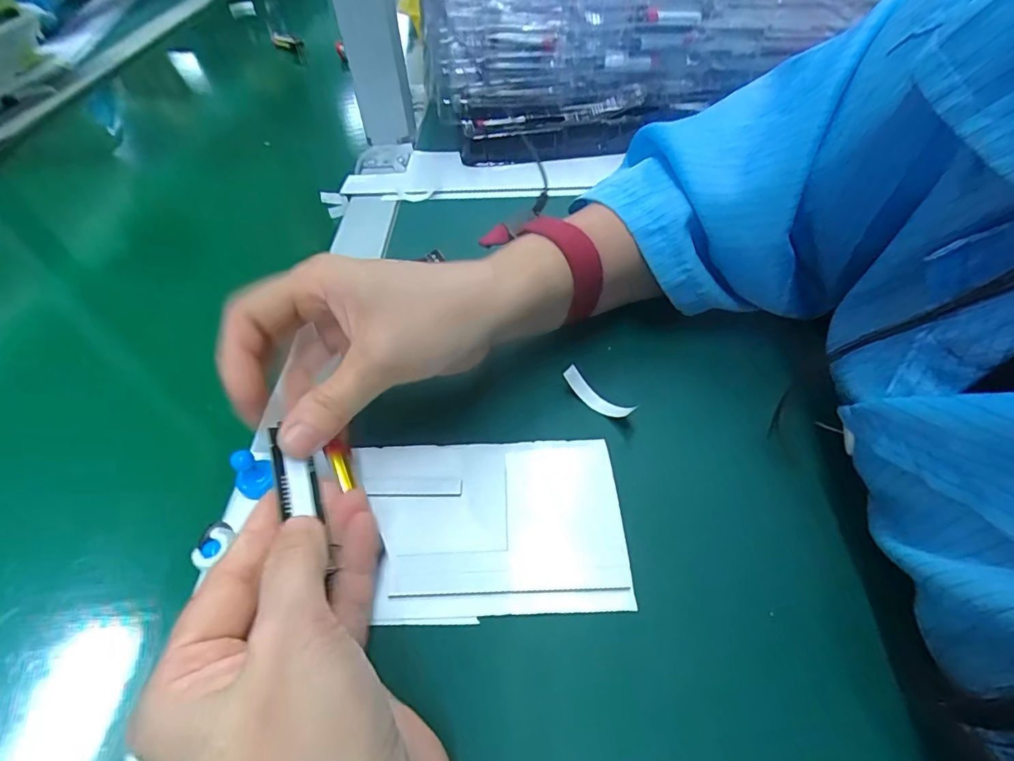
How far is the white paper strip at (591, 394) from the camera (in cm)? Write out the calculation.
Edges: (563, 372), (628, 416)
Real span ≈ 4.0 cm
Span in the image = sqrt((628 - 563)^2 + (416 - 372)^2) = 78 px
Focal length ≈ 510 px
Depth = focal length * real span / span in the image = 510 * 4.0 / 78 = 26.2 cm
